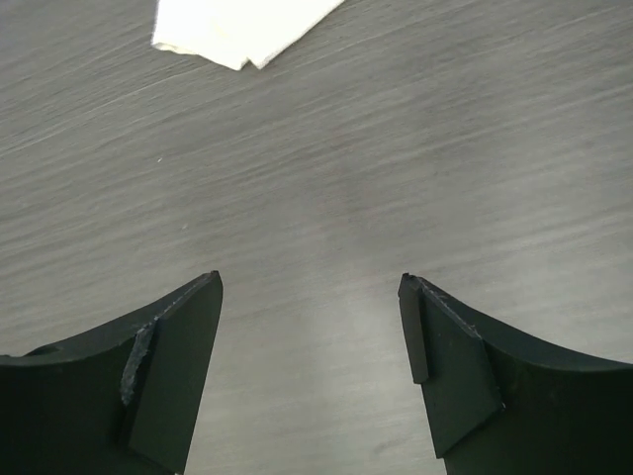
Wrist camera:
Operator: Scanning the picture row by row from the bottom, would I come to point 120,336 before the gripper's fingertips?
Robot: yes
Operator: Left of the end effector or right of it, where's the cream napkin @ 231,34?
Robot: left
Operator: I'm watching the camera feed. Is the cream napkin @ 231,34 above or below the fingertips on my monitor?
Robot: above
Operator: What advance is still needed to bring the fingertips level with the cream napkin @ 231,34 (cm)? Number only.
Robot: 22.8
